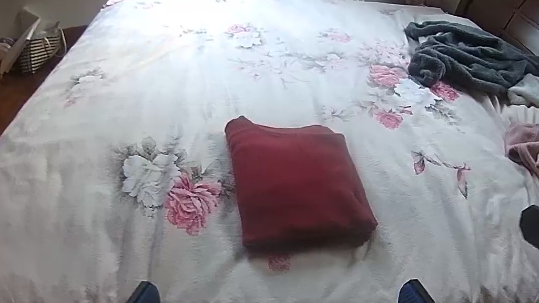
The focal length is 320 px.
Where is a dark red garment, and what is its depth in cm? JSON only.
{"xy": [300, 186], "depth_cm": 57.3}
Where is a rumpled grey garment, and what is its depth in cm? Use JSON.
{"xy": [474, 57], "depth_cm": 98.9}
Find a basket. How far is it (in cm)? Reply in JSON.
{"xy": [40, 47], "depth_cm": 165.2}
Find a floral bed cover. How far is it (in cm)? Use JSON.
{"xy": [174, 89], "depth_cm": 82.5}
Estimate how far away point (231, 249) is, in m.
0.524
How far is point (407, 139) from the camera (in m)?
0.772
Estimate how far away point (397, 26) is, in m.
1.319
